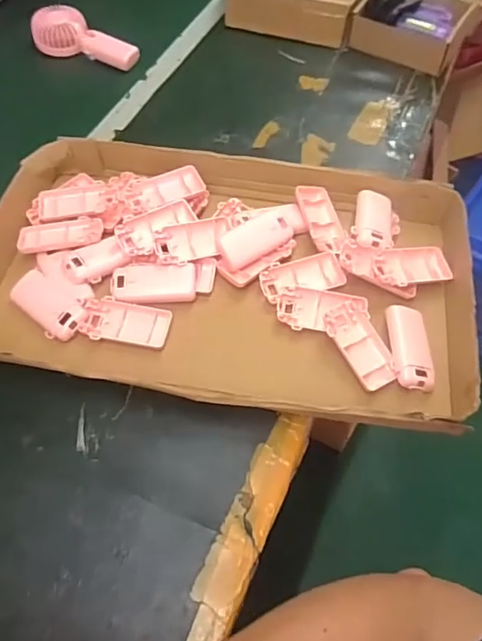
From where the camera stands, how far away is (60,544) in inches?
17.66

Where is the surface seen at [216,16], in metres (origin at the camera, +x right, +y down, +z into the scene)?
(-0.043, -0.530, 0.891)

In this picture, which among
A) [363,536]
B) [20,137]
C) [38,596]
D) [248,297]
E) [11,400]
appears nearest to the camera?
[38,596]

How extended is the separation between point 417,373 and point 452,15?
2.136 ft

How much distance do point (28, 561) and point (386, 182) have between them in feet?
1.822

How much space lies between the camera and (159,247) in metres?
0.577

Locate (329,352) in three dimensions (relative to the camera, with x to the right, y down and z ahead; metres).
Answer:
(0.092, 0.034, 0.541)

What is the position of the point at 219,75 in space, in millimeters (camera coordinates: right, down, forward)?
(-34, -389, 812)

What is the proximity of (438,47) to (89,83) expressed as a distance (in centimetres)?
55.6

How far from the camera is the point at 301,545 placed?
3.664ft

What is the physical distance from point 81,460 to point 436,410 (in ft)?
1.149

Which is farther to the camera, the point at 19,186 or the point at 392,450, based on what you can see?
the point at 392,450

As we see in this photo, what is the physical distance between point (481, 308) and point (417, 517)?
0.546 m

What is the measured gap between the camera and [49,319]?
1.774 ft

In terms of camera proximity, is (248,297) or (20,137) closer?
(248,297)

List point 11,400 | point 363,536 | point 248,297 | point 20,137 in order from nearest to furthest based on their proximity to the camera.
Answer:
1. point 11,400
2. point 248,297
3. point 20,137
4. point 363,536

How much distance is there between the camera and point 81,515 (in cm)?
46.4

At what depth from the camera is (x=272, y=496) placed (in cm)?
47.1

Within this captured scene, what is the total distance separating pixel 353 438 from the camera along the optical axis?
1.163 meters

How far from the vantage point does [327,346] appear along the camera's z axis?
545 millimetres

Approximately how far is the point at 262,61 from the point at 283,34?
67 millimetres

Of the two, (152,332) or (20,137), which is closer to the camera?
(152,332)

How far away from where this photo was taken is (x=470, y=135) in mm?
1352
